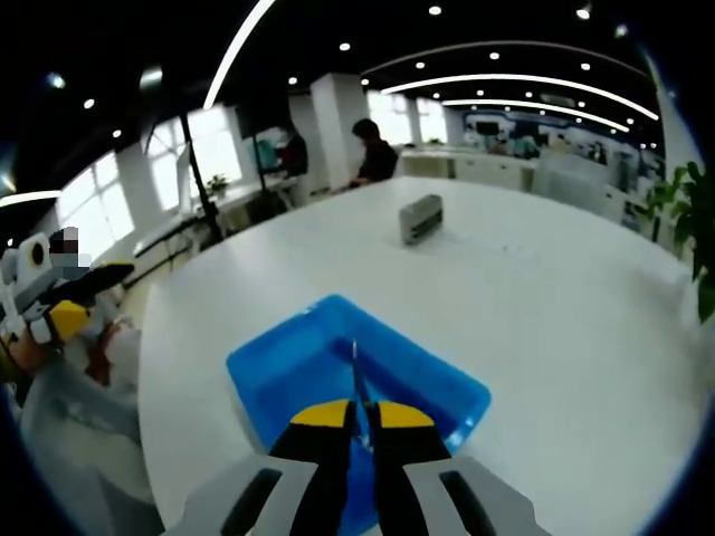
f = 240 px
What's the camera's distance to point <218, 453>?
14.1 cm

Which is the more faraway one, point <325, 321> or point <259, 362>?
point <325, 321>

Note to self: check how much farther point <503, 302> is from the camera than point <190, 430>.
9.7 cm

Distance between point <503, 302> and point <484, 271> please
7.2 cm

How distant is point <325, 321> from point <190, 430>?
19.0 cm

